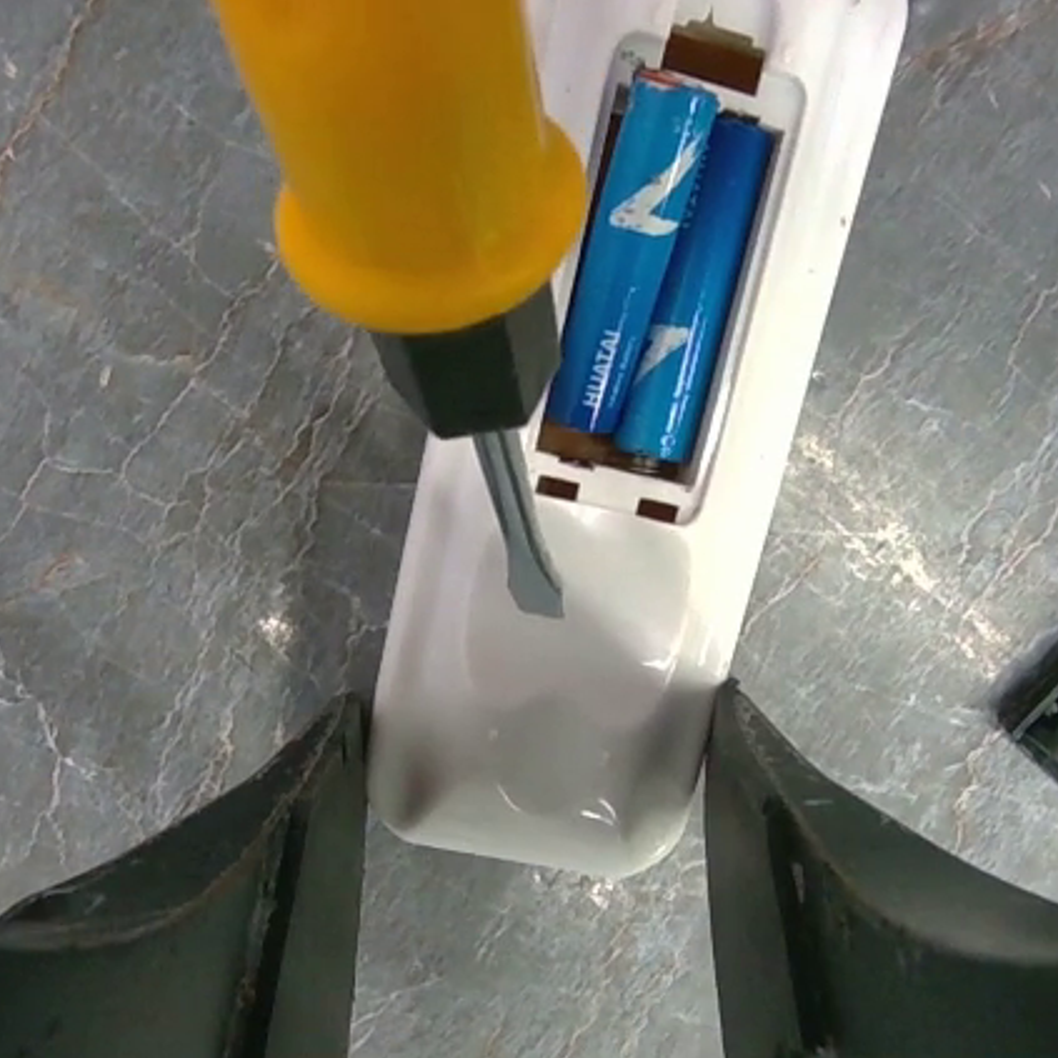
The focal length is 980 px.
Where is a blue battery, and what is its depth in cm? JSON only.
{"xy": [671, 116], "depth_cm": 11.9}
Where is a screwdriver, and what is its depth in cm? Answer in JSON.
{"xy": [431, 193], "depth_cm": 6.1}
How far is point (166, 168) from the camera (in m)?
0.13
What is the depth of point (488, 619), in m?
0.13
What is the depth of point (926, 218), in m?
0.14
